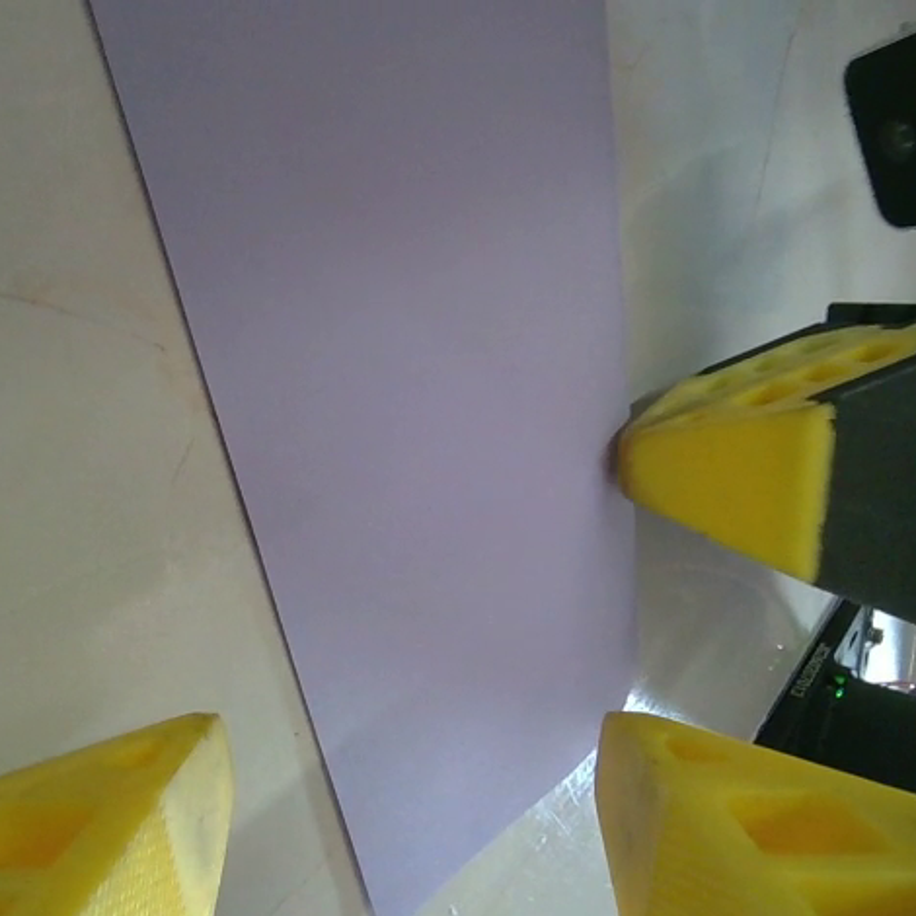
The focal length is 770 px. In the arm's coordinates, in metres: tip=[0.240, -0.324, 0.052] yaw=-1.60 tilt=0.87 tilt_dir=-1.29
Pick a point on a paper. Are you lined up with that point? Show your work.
Paper: at (381, 176)
Spot straight below the gripper: (241, 666)
Error right in the picture: about 0.029 m
Error up in the picture: about 0.073 m
Picture right, in the arm's axes = (cos(yaw), sin(yaw)) = (cos(-1.60), sin(-1.60)) = (-0.029, -1.000)
Picture up, in the arm's axes = (-sin(yaw), cos(yaw)) = (1.000, -0.029)
Move = error right * picture right + error up * picture up = 0.029 * (-0.029, -1.000) + 0.073 * (1.000, -0.029) = (0.072, -0.031) m
Target = tip + move = (0.240, -0.324) + (0.072, -0.031) = (0.312, -0.355) m
Distance to move = sqrt(0.072^2 + (-0.031)^2) = 0.078 m
Lined up (within 0.02 m)? 0.078 >= 0.02, so no
